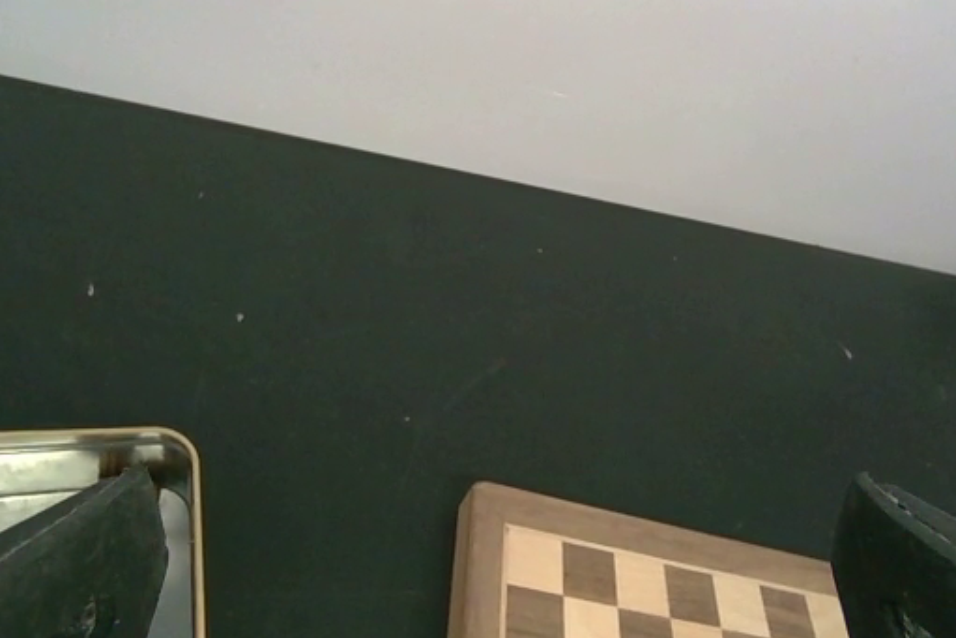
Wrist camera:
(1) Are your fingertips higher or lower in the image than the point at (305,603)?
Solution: higher
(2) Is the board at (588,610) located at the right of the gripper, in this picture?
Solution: yes
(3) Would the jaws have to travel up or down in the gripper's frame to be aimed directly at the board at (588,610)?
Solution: down
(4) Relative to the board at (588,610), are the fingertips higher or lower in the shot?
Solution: higher
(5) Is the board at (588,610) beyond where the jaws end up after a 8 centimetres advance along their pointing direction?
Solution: yes
